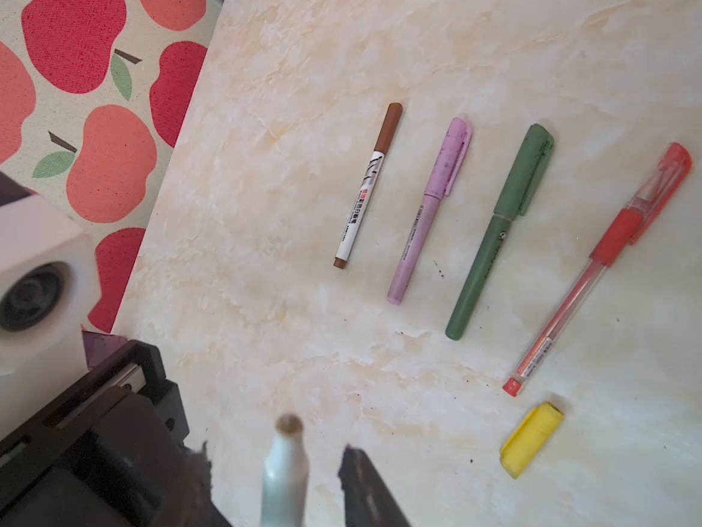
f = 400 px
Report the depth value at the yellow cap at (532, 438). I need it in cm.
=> Around 24.6 cm
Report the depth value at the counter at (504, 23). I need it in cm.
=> Around 32.6 cm
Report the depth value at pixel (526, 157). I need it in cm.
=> Around 27.9 cm
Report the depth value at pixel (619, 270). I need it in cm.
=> Around 25.0 cm
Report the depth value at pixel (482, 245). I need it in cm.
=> Around 28.5 cm
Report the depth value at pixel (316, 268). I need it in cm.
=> Around 37.8 cm
